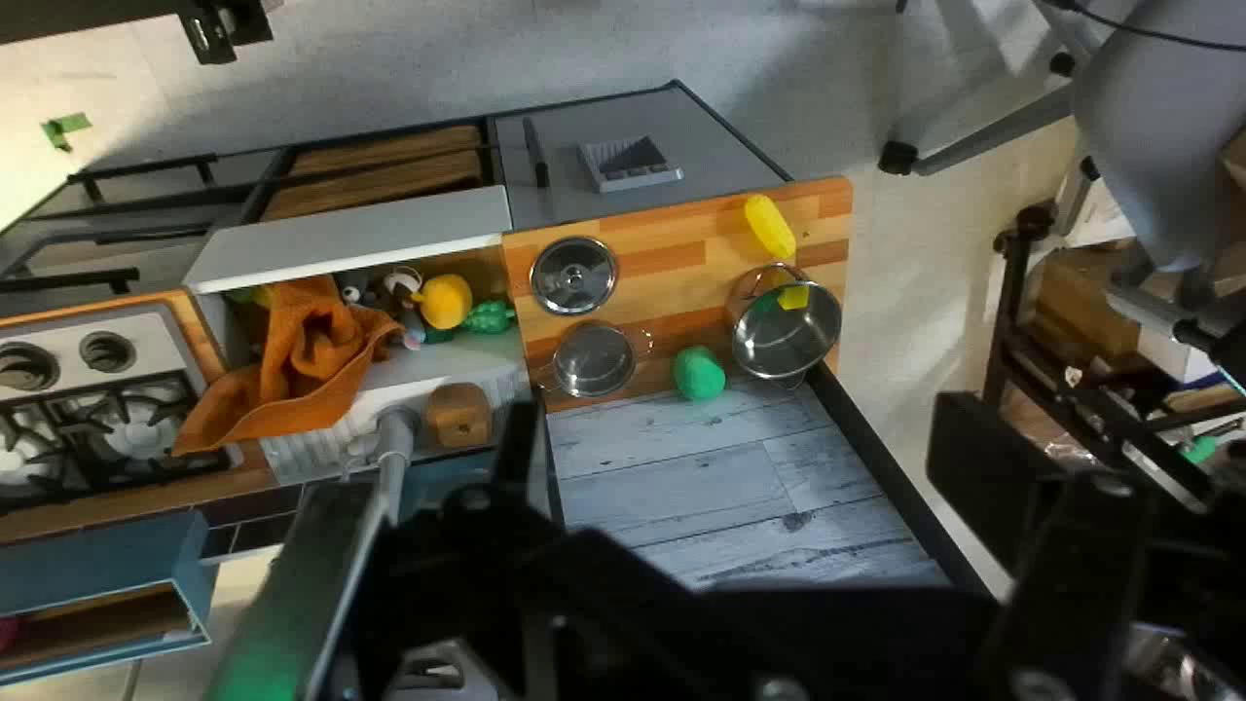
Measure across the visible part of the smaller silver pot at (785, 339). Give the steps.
True size ≈ 12.1 cm
Edges: (732, 327), (840, 312)
Apparent size = √((840 − 732)² + (327 − 312)²) = 109 px
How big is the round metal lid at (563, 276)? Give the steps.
True size ≈ 9.5 cm
Edges: (530, 276), (616, 276)
Apparent size = 616 − 530 = 86 px
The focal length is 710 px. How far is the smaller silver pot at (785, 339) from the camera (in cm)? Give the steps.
Depth = focal length × true size ÷ apparent size = 710 × 12.1 ÷ 109 = 78.8 cm
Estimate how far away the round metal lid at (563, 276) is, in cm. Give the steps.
Depth = focal length × true size ÷ apparent size = 710 × 9.5 ÷ 86 = 78.4 cm
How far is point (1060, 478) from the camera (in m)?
0.125
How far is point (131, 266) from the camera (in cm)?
83.1
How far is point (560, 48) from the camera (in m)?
1.235
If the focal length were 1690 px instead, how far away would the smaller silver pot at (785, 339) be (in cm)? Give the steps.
Depth = focal length × true size ÷ apparent size = 1690 × 12.1 ÷ 109 = 187.6 cm
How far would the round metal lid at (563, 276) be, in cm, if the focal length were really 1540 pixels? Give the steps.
Depth = focal length × true size ÷ apparent size = 1540 × 9.5 ÷ 86 = 170.1 cm
